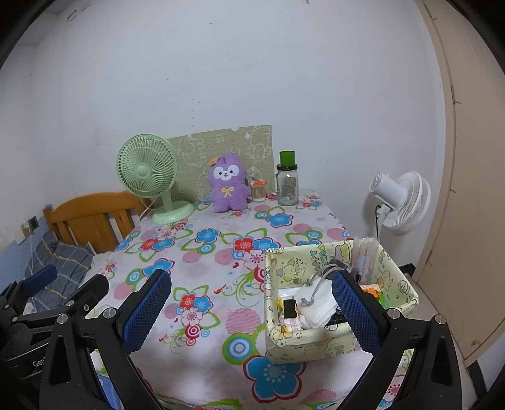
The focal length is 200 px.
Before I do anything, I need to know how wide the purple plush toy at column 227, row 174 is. 12.9 centimeters.
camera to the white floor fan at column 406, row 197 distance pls 59.2 centimeters.
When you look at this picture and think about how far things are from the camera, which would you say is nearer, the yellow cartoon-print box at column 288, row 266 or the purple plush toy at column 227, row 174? The yellow cartoon-print box.
